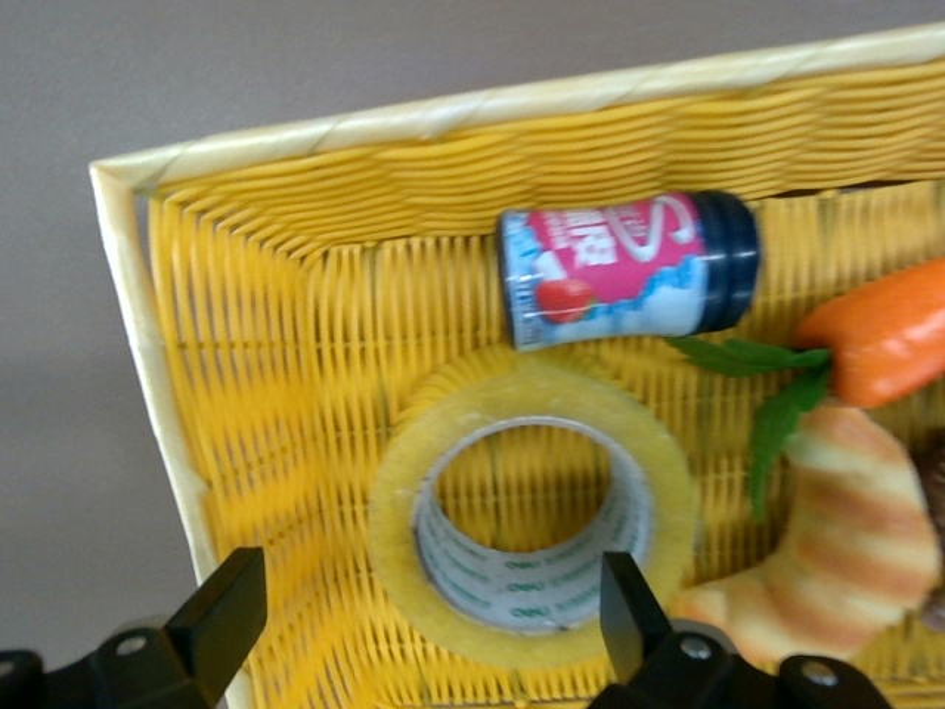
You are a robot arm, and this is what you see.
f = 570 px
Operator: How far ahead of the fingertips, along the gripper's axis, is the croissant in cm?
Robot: 4.4 cm
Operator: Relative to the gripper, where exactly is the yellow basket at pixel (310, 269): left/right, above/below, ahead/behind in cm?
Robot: 5.2 cm left / 8.6 cm up / 6.7 cm forward
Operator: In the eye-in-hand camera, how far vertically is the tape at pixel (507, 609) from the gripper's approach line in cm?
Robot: 4.0 cm down
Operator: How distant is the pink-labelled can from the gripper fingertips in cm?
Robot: 11.1 cm
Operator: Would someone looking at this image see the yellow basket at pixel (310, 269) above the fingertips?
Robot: yes
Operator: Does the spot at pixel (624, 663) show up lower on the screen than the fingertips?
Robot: yes
